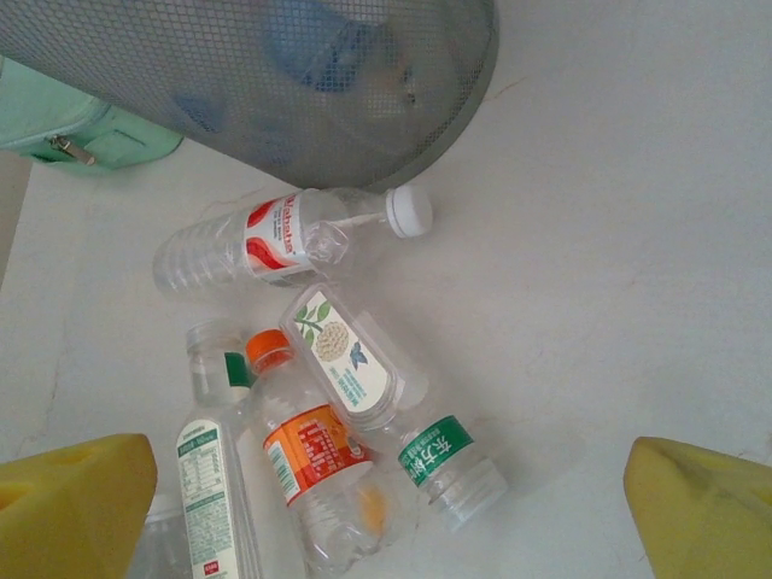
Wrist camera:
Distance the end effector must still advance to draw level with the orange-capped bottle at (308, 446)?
I'd say 13.4cm.

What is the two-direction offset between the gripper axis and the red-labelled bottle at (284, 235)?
Go 6.7cm left and 3.3cm down.

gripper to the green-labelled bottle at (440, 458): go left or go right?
I'd say right.

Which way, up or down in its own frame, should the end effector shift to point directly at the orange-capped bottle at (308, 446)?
It's down in the gripper's frame.

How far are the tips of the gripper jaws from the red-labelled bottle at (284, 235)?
Around 22.9cm, I'd say.

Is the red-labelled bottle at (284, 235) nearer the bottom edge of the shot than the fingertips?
No.

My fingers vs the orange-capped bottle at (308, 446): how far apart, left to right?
From here, 4.6cm left.

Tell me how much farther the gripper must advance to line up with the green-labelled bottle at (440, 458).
Roughly 10.8cm.

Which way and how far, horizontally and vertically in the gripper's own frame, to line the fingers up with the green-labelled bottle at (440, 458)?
Move the gripper 2.7cm right and 11.3cm down.

